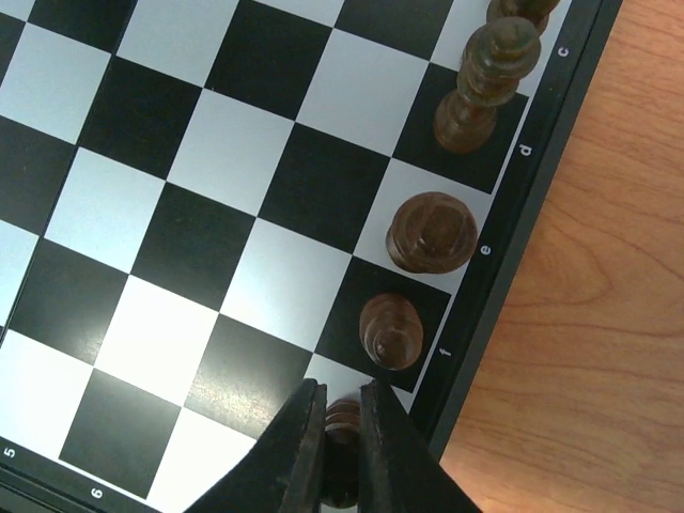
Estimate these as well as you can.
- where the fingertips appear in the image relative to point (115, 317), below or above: below
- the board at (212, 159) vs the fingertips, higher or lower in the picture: higher
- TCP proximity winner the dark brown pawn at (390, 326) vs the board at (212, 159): the dark brown pawn
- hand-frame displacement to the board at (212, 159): left 4.3 cm, up 4.2 cm and forward 5.8 cm
